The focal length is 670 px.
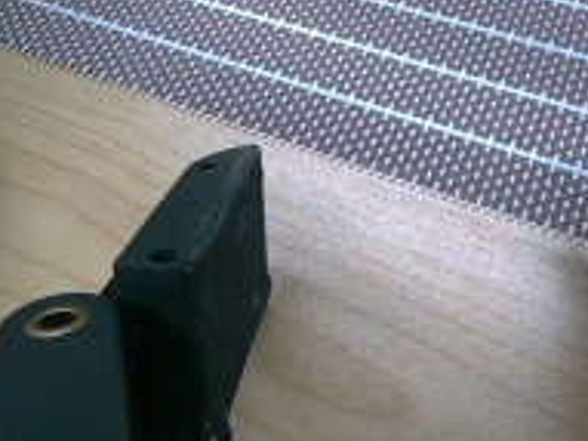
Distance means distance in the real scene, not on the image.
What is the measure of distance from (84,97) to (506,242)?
3.40 inches

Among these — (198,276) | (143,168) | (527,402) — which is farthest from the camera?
(143,168)

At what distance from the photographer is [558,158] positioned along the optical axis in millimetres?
114

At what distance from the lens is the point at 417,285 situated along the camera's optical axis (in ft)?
0.355

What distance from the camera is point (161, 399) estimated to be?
0.075m

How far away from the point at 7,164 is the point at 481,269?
3.53 inches

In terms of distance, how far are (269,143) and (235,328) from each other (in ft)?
0.165

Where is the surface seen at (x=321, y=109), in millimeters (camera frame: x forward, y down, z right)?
(127, -21, 6)

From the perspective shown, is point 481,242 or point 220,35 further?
point 220,35

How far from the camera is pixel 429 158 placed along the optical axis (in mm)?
118

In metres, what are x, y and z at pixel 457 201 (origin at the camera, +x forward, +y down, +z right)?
(0.113, -0.003, 0.028)

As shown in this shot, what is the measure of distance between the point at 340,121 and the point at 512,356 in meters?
0.052

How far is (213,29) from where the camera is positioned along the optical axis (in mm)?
140

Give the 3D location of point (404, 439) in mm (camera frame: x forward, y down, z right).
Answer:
(98, 32, 16)

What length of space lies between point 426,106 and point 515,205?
26 mm

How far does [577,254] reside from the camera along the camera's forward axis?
10.6cm

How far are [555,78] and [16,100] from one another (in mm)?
106

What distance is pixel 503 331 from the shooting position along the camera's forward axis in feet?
0.336

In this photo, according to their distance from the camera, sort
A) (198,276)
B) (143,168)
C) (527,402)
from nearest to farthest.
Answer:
(198,276), (527,402), (143,168)

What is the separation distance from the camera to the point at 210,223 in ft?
0.255

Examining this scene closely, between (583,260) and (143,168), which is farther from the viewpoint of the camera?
(143,168)

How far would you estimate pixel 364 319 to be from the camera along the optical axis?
107mm

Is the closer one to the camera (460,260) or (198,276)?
(198,276)
